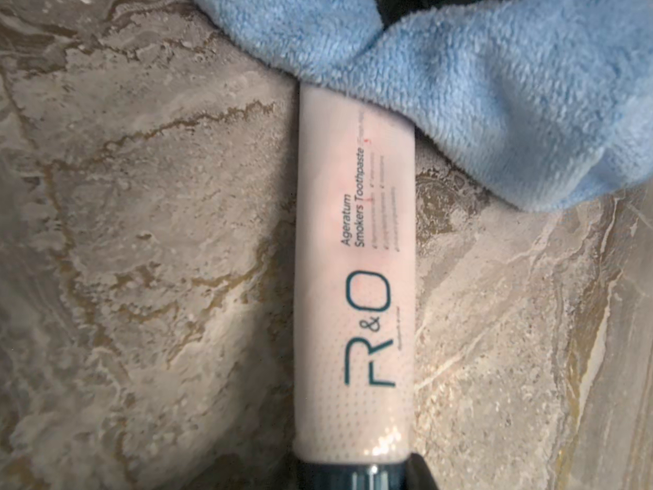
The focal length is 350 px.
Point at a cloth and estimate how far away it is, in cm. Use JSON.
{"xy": [529, 79], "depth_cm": 11.2}
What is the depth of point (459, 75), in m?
0.119
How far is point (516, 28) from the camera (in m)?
0.109
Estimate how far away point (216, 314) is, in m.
0.110
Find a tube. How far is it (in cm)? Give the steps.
Pixel: (355, 252)
Edges: (295, 327), (414, 329)
Size in the image = √((414 − 295)² + (329 − 327)²) = 119 px
Physical size ≈ 3.3 cm
Distance from the camera = focal length × physical size / size in the image = 350 × 3.3 / 119 = 9.7 cm
